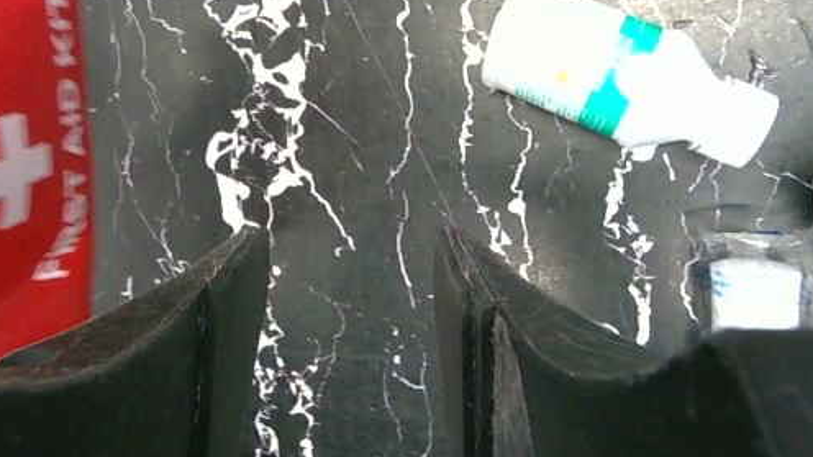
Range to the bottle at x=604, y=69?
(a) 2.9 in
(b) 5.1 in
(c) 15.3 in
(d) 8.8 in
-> (d)
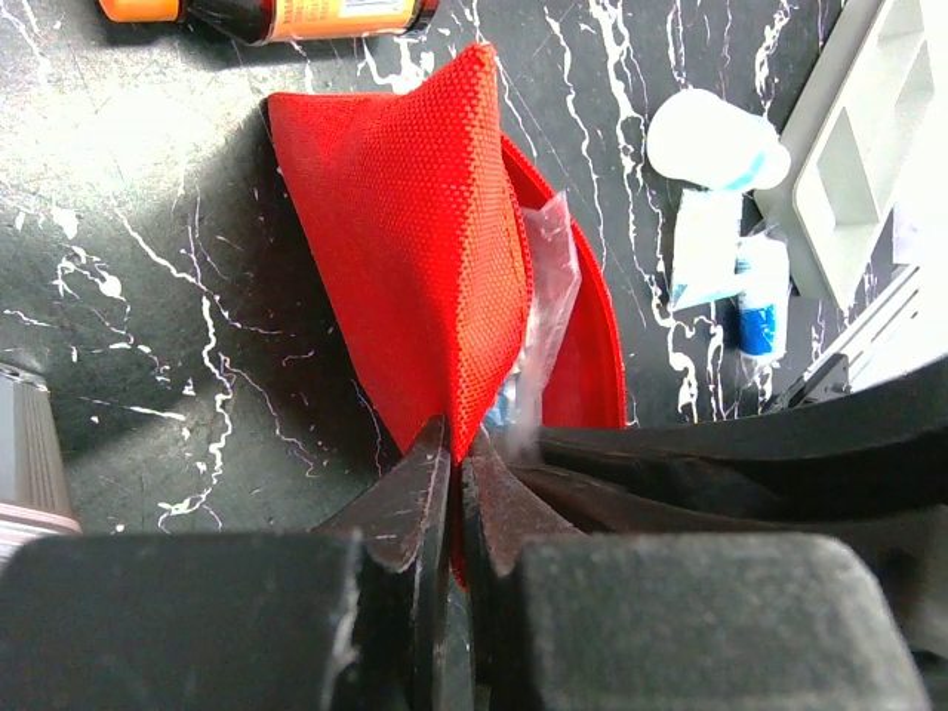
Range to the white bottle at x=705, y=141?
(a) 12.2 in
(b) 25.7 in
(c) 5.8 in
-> (a)
